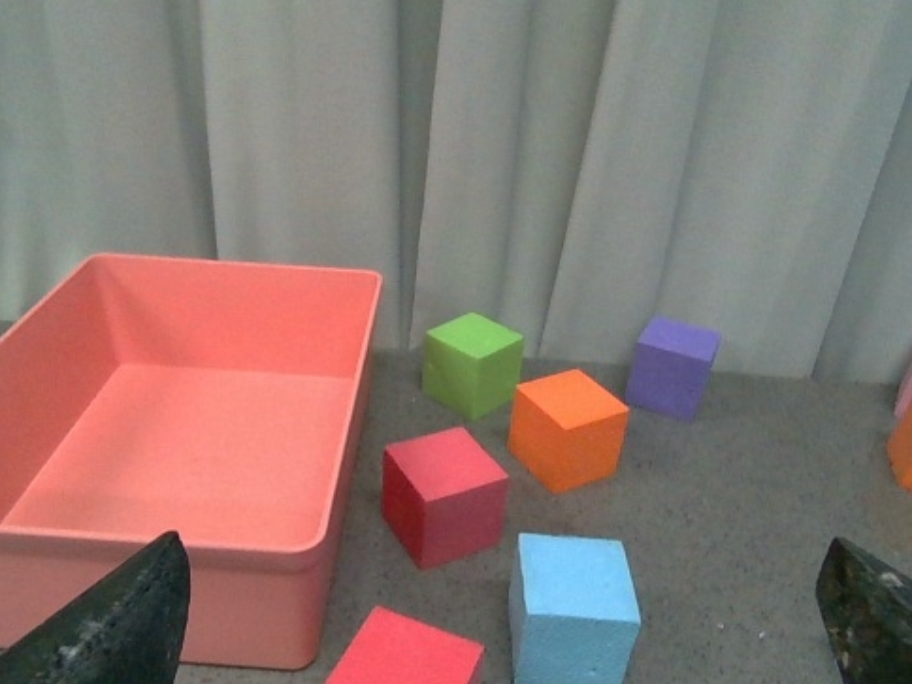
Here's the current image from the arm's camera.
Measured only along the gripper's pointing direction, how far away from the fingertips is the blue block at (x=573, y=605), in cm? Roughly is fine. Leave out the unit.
21
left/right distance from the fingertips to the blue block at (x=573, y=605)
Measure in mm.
right: 66
